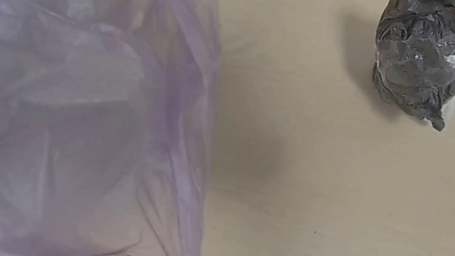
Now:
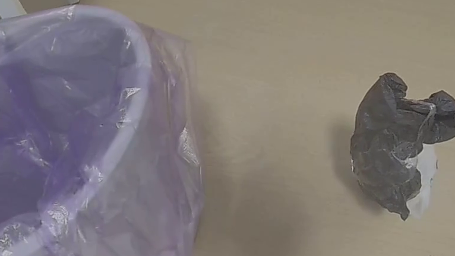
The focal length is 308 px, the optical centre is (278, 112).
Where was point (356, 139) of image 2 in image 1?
[388, 24]
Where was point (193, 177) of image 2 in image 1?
[180, 58]
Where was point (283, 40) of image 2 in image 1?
out of view
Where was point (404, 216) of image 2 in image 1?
[437, 124]
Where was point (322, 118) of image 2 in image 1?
[328, 3]
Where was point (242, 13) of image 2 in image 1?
out of view
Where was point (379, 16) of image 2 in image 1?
out of view
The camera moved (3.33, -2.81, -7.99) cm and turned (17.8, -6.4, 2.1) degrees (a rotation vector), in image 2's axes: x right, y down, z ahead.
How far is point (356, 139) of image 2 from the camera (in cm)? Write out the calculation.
Match in image 1: (388, 24)
Lens distortion: too large to triangulate
Depth by eye ≈ 31.2 cm
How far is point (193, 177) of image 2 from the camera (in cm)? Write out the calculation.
Match in image 1: (180, 58)
Lens distortion: small
Corrected for the turn = (180, 58) rotated by (-17.8, 6.4, -2.1) degrees = (217, 158)
Disparity in x = 217 − 193 = 24 px
Pixels from centre = 217 − 278 = -61 px
Depth = (focal length × move right − pixels from centre × move ahead) ÷ disparity = (308 × 3.33 − (-61) × (-7.99)) ÷ 24 = (1025.64 − 487.39) ÷ 24 = 538.25 ÷ 24 = 22.4 cm
